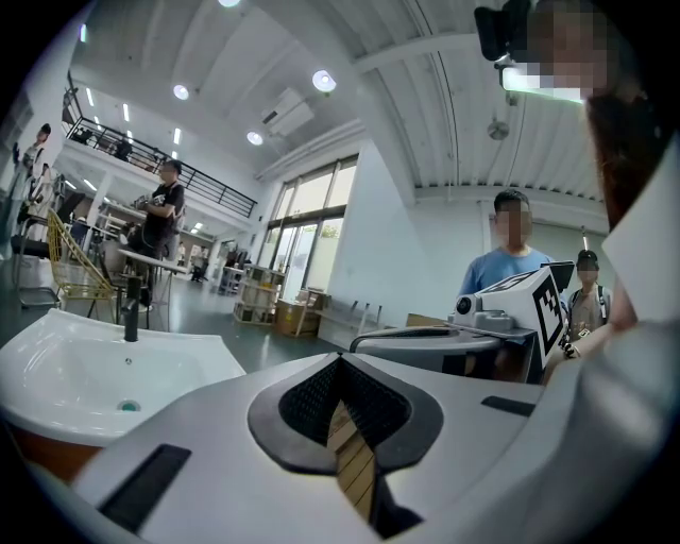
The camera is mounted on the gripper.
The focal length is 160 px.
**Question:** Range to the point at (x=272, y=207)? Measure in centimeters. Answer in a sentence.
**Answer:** From the lens, the point at (x=272, y=207) is about 531.0 centimeters away.

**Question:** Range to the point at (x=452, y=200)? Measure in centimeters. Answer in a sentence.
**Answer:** From the lens, the point at (x=452, y=200) is about 202.8 centimeters away.

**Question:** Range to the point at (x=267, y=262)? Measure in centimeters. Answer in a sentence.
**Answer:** From the lens, the point at (x=267, y=262) is about 473.8 centimeters away.

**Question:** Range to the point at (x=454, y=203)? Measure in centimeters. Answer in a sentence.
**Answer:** From the lens, the point at (x=454, y=203) is about 200.0 centimeters away.

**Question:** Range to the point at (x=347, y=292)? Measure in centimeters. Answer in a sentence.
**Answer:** From the lens, the point at (x=347, y=292) is about 269.1 centimeters away.

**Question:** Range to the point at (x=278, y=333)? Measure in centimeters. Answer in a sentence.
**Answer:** From the lens, the point at (x=278, y=333) is about 224.1 centimeters away.

